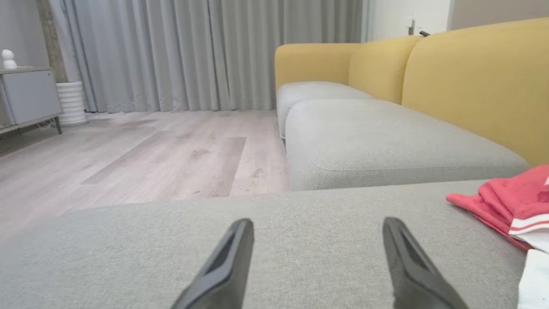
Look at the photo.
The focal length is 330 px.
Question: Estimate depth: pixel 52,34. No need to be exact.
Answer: About 302 cm.

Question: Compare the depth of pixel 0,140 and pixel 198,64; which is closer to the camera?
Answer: Pixel 0,140 is closer.

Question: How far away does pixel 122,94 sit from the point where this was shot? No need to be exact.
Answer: 381 cm or so.

